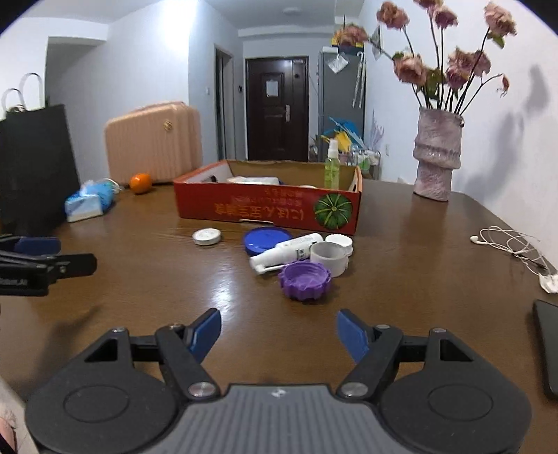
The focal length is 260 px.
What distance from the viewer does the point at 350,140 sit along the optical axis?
251.8cm

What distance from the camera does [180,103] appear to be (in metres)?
0.67

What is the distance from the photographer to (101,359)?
70 millimetres

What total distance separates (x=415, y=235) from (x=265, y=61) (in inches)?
195.25

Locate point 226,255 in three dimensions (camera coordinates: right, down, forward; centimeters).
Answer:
(-7.3, 0.8, 34.9)

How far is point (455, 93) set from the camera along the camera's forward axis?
42.6cm

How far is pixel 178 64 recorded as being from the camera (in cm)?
223.5

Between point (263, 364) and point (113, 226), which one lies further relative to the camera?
point (113, 226)

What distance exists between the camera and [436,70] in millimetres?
424

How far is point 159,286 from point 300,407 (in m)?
0.28

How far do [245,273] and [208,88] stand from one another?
348.8cm

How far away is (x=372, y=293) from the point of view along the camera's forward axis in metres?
0.28

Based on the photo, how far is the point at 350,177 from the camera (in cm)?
56.7

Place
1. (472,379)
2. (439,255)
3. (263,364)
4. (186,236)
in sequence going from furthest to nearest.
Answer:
(186,236)
(439,255)
(263,364)
(472,379)

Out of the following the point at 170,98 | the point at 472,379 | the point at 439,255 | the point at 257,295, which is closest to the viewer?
the point at 472,379

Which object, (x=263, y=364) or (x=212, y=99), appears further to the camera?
(x=212, y=99)

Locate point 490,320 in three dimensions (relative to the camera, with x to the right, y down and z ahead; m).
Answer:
(0.243, 0.081, 0.217)

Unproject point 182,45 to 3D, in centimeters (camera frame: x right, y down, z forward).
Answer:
(-110.4, -231.8, 211.8)

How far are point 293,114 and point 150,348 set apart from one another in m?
4.99

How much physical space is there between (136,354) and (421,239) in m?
0.43

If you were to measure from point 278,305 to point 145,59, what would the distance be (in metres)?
3.46

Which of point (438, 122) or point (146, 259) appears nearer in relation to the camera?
point (146, 259)

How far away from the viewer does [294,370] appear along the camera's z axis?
192 mm
